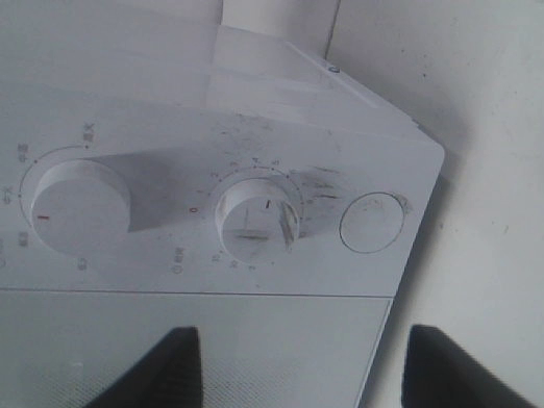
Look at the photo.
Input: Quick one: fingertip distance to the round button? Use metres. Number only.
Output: 0.156
